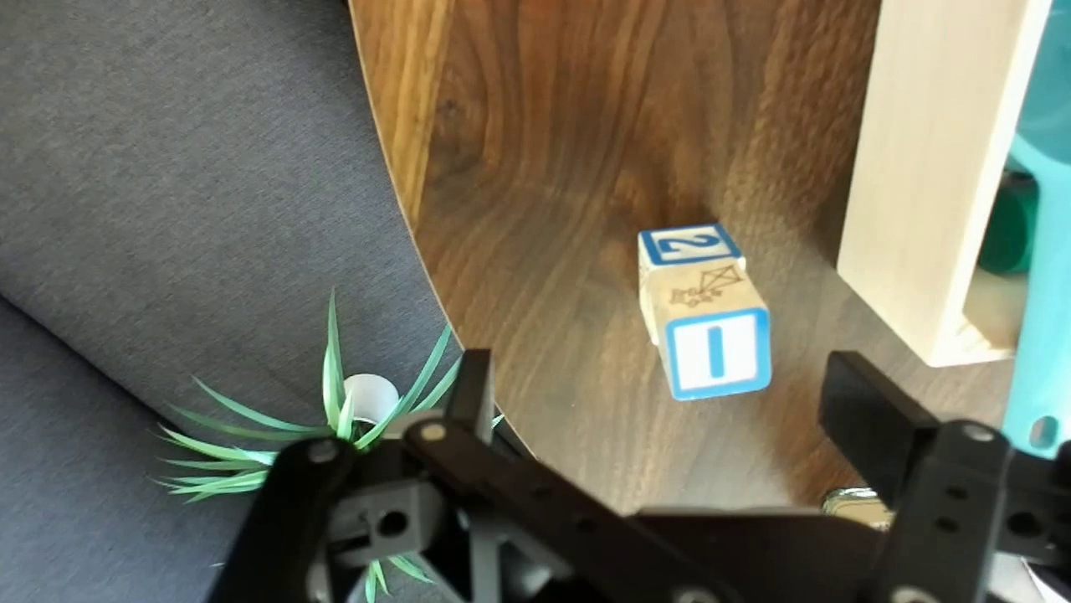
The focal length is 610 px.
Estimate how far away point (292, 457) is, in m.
0.105
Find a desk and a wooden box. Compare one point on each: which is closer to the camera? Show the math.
Desk: at (561, 275), depth ≈ 23.1 cm
Wooden box: at (929, 184), depth ≈ 17.3 cm
Depths: 17.3 < 23.1
Closer: wooden box
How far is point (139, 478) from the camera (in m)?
0.981
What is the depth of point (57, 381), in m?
0.950
